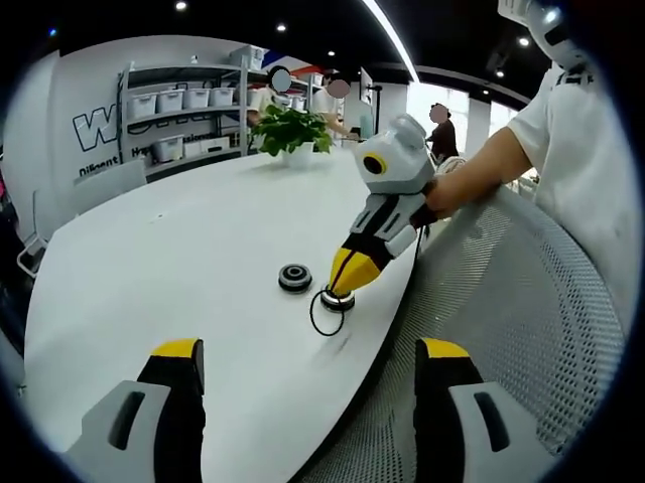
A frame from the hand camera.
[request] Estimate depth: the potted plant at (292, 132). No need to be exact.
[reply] 815 mm.
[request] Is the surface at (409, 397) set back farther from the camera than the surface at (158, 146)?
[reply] No.
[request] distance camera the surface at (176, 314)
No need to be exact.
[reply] 217 mm.
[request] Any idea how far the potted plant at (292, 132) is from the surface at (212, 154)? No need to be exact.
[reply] 1793 mm.
